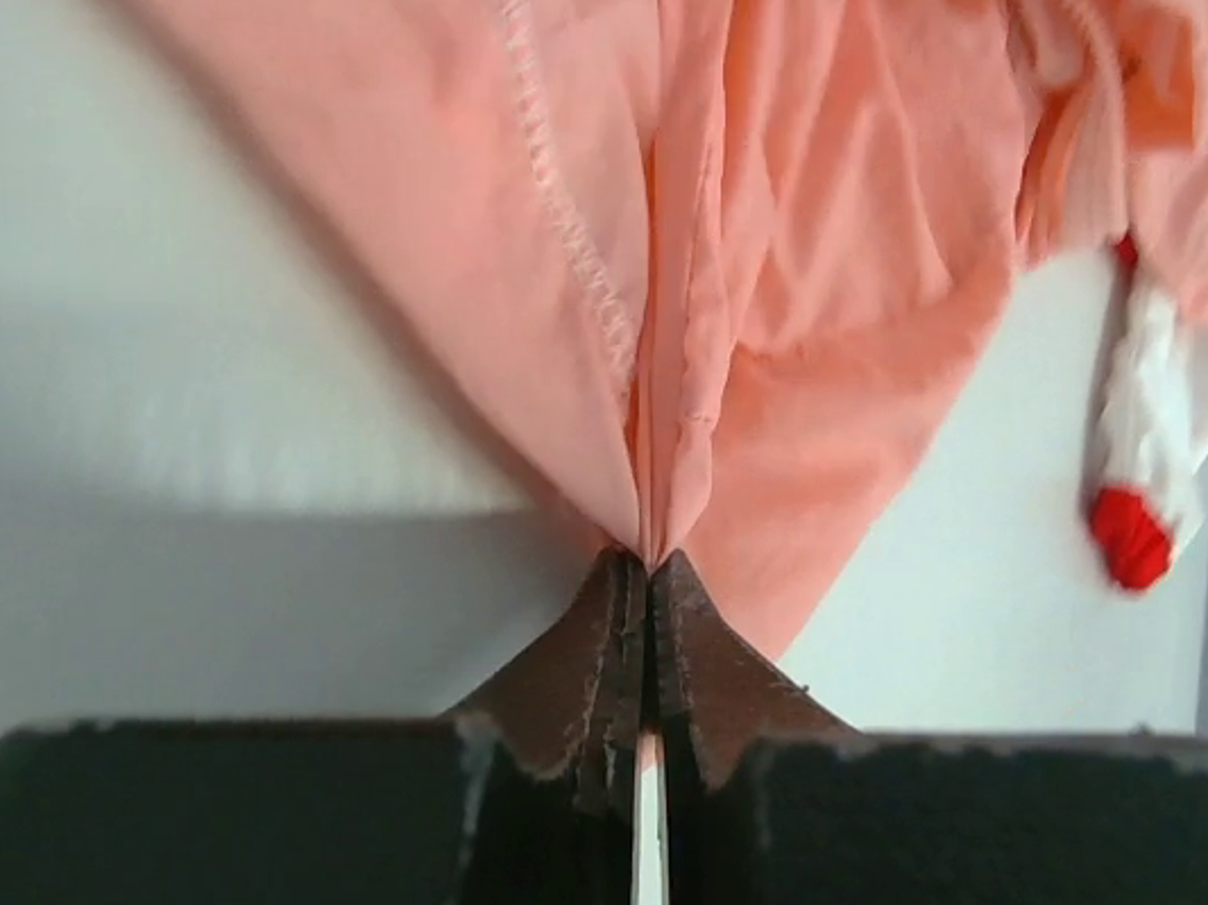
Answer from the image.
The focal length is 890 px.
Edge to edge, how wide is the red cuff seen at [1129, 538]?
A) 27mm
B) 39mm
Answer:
A
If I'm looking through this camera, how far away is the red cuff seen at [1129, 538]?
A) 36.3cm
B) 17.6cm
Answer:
A
